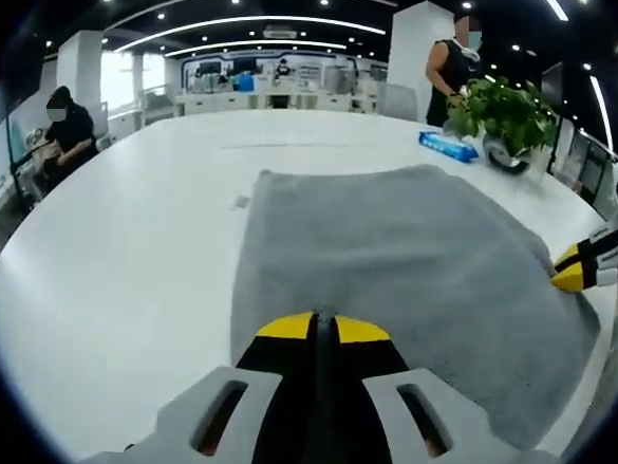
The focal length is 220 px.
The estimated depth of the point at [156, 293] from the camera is 12.8cm.
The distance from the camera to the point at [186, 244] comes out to 17.1cm.
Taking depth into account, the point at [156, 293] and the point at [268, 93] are 294.3cm apart.
